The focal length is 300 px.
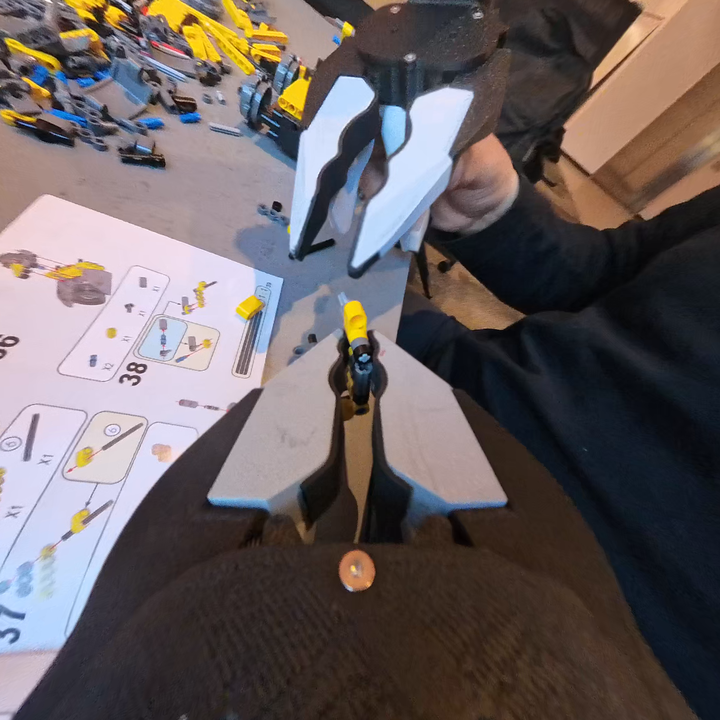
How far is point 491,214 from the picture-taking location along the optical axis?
25.1 cm

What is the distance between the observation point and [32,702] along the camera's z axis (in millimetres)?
41

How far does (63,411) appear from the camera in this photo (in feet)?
0.372

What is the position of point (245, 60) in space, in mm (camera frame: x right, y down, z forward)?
(-117, -304, 307)

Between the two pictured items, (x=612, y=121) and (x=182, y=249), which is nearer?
(x=182, y=249)

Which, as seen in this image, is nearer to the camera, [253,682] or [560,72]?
[253,682]

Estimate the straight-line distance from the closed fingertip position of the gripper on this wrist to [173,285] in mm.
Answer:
107

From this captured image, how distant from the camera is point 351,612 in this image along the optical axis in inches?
1.78

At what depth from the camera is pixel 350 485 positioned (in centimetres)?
16.1

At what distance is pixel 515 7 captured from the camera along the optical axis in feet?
2.857

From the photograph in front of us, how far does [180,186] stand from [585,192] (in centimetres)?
544.9

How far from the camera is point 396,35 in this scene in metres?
0.153

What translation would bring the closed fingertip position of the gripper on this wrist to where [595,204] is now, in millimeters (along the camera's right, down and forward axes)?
(3093, -2023, 3818)

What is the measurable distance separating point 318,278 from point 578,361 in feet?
0.616

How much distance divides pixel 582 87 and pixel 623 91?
4.829 m

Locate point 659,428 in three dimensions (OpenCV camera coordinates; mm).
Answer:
(156, 36, 157)

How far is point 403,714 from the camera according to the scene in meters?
0.037

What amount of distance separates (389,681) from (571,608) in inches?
1.23

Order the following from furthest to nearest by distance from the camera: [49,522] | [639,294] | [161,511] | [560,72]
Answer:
1. [560,72]
2. [639,294]
3. [49,522]
4. [161,511]

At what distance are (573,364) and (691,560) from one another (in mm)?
111

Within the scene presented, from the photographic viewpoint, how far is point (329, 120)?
14.3cm

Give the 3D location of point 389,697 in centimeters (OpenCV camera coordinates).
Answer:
(0.4, 4.3, 3.8)

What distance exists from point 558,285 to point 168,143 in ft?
1.180

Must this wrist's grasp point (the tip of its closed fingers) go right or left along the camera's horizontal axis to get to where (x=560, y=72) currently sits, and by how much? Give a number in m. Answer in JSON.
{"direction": "right", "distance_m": 0.561}

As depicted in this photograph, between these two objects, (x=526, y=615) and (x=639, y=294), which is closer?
(x=526, y=615)

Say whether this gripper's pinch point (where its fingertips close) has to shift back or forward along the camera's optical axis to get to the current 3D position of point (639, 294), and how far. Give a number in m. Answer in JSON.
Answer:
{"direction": "forward", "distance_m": 0.061}

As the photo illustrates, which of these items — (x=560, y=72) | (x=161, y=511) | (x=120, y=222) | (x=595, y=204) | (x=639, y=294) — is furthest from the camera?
(x=595, y=204)
